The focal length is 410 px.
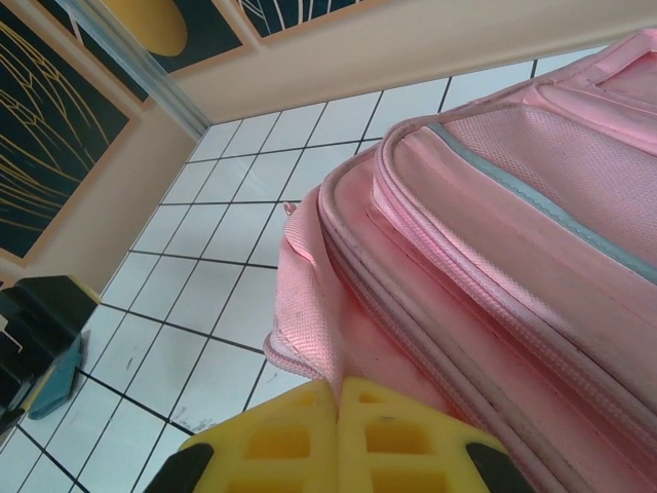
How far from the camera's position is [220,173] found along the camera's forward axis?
2.271 ft

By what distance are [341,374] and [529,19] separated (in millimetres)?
521

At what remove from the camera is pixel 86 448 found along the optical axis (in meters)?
0.484

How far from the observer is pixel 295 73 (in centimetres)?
65.4

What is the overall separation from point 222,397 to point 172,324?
6.12 inches

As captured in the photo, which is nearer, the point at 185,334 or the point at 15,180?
the point at 185,334

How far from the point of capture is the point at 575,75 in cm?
29.6

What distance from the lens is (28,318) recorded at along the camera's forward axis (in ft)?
0.947

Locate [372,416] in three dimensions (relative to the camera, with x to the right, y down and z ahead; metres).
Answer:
(0.008, 0.029, 0.071)

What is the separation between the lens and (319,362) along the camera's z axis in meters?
0.091

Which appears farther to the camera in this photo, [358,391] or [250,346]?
[250,346]

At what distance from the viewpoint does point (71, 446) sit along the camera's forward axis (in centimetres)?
50.2

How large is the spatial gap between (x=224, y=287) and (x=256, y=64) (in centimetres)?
38.6

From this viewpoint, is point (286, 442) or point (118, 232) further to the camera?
point (118, 232)

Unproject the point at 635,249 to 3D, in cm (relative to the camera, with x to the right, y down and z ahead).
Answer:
(15.3, -0.1, 19.9)

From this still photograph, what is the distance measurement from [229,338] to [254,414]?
16.24 inches

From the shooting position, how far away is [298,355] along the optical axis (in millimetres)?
100

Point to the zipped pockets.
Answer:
(534, 236)
